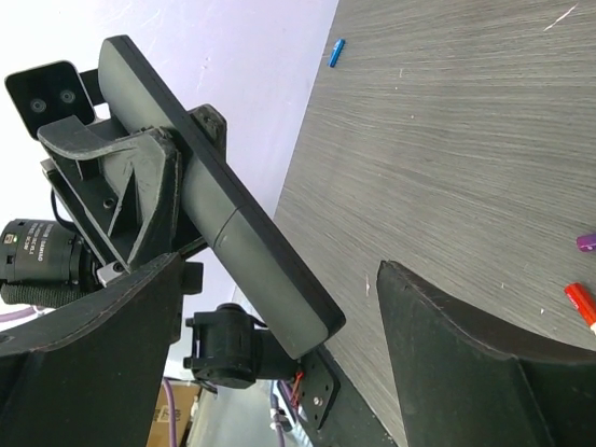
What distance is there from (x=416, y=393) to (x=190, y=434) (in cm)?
98.6

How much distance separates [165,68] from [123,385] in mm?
655

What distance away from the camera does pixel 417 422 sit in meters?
0.105

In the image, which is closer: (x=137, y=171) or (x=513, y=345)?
(x=513, y=345)

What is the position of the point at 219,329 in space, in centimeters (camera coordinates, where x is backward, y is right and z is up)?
(-48.5, -9.1, -12.1)

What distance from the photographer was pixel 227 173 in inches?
6.26

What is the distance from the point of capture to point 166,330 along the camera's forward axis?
0.130 metres

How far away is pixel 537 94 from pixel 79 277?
35.5cm

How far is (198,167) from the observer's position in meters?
0.158

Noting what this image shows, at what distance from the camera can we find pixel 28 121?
24.7cm

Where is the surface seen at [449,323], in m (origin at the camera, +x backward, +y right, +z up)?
(-0.088, 0.031, -0.021)

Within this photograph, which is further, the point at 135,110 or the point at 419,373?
the point at 135,110

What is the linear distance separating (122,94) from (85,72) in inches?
4.37

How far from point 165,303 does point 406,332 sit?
0.235 feet

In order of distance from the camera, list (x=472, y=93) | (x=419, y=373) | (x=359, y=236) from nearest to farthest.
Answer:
1. (x=419, y=373)
2. (x=472, y=93)
3. (x=359, y=236)

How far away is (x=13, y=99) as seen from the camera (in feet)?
0.788

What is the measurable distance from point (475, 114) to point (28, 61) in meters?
0.610

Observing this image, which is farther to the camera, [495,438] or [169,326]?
[169,326]

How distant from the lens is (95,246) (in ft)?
0.721

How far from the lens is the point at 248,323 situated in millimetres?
506

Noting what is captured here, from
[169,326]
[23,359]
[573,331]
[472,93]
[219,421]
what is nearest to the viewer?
[23,359]

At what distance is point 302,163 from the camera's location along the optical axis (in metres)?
0.678

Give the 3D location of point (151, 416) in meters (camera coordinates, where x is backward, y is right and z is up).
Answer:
(-0.118, -0.041, -0.054)
